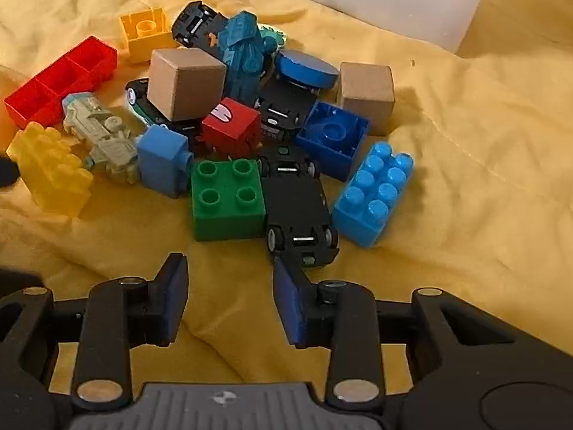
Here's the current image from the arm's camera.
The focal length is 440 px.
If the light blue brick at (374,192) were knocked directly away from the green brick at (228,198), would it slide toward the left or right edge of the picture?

Right

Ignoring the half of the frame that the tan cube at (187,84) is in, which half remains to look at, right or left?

Right

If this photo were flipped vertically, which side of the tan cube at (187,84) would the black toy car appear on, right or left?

Right

